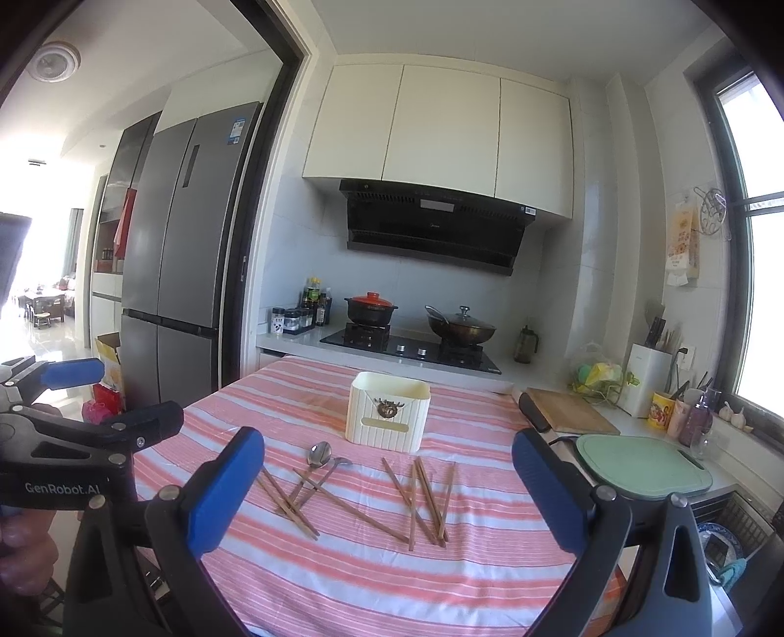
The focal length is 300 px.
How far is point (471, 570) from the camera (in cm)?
29.8
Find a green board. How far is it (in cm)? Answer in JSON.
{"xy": [627, 454], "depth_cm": 48.8}
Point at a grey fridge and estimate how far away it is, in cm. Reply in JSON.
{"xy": [191, 175], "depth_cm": 104.5}
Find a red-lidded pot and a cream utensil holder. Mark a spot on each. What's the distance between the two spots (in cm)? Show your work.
Red-lidded pot: pixel (371, 310), depth ≈ 133.4 cm
Cream utensil holder: pixel (387, 407), depth ≈ 58.4 cm
Gap across the image ≈ 26.9 cm
Depth gap = 133.4 − 58.4 = 75.0 cm
Distance = √(gap across the image² + depth gap²) = √(26.9² + 75.0²) = 79.7 cm
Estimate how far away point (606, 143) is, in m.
0.897
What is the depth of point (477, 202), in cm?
116.5
